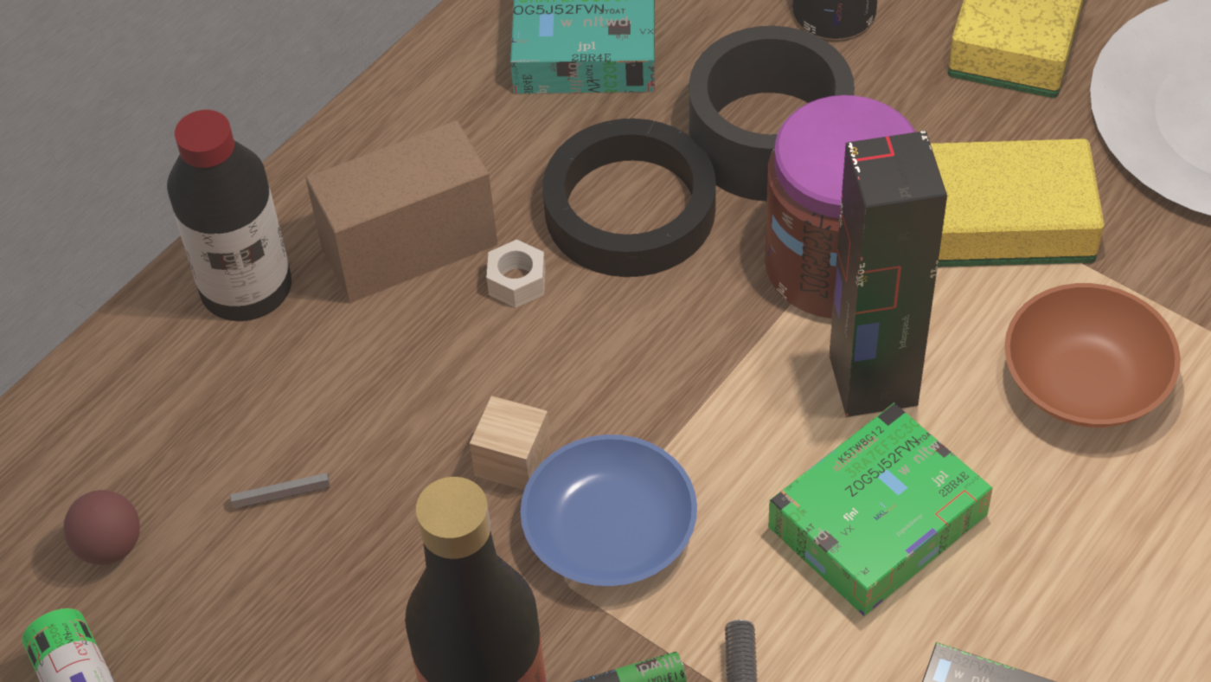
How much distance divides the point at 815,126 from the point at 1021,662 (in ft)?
1.010

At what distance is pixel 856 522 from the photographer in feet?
3.744

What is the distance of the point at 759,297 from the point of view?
1.266 metres

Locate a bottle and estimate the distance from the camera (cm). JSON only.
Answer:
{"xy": [469, 596], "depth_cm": 95.0}

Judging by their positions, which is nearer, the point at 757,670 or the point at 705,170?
the point at 757,670

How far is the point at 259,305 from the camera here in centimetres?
126.2

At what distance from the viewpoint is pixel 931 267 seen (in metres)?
1.114

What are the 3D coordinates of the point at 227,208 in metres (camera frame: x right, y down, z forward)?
(-0.205, -0.072, 1.192)

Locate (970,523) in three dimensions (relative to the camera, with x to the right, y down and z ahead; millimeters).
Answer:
(193, 96, 1162)

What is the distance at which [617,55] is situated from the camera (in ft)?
4.396

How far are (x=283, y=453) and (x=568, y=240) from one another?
8.11 inches

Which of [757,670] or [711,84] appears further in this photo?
[711,84]

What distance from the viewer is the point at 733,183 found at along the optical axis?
1302mm

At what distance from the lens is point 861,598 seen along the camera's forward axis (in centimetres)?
112.9

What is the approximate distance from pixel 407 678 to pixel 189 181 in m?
0.293

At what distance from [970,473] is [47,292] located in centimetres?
154.2

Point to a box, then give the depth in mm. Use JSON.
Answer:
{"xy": [879, 508], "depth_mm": 1145}

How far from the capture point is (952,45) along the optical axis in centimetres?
133.7

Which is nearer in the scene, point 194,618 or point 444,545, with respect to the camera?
point 444,545
